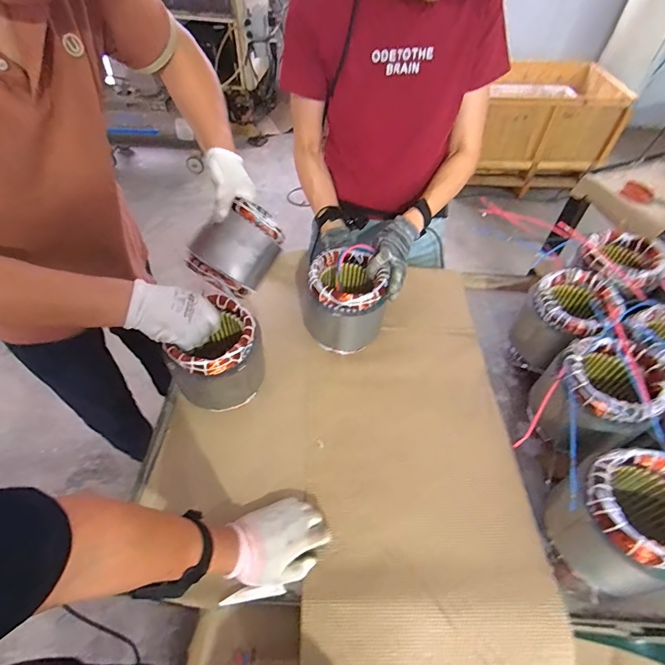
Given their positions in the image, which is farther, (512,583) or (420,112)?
(420,112)

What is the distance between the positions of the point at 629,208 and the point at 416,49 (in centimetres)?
89.3

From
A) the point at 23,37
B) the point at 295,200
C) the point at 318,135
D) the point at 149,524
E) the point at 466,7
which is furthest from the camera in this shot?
the point at 295,200

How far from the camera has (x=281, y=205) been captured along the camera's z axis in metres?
2.605

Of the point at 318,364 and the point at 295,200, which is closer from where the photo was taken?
the point at 318,364

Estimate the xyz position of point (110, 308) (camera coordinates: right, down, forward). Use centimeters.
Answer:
(-31.5, -3.4, 55.4)

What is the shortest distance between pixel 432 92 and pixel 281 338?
58.3 cm

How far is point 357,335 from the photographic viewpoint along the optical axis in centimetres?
75.7

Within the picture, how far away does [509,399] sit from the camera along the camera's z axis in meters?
0.746

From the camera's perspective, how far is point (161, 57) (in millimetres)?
689

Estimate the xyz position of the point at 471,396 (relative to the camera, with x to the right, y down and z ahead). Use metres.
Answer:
(0.261, 0.121, 0.733)

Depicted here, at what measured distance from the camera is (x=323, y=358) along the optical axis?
78.2cm

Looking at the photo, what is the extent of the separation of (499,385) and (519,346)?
0.311ft

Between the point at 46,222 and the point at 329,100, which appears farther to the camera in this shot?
the point at 329,100

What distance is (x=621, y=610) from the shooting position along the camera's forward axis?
547 mm

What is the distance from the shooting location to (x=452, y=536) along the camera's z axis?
0.587 metres

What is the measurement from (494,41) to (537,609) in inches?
36.54

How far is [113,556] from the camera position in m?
0.338

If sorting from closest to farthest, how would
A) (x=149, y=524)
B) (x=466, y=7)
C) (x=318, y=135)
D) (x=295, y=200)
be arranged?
(x=149, y=524), (x=466, y=7), (x=318, y=135), (x=295, y=200)

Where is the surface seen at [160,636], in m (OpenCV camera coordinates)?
(-0.509, 0.900, 1.154)

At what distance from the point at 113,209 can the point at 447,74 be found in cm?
63.7

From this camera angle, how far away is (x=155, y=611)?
118.7 centimetres

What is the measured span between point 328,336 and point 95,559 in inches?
19.71
